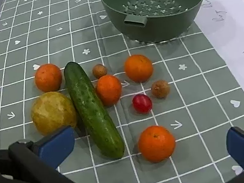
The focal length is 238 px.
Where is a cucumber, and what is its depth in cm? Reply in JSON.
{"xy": [93, 108], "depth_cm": 29.0}
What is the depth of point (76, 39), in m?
0.443
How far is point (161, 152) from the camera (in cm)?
26.7
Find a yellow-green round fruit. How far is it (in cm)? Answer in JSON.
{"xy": [53, 113], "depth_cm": 27.5}
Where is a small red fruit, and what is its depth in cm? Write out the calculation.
Location: (142, 103)
Edges: (131, 103), (152, 103)
Apparent span = 152 - 131 = 21 px
Physical span ~ 3.0 cm
Distance from the camera = focal length * physical span / apparent span = 238 * 3.0 / 21 = 34.0 cm
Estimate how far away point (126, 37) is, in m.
0.440
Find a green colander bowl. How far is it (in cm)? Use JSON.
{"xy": [152, 3], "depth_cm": 51.1}
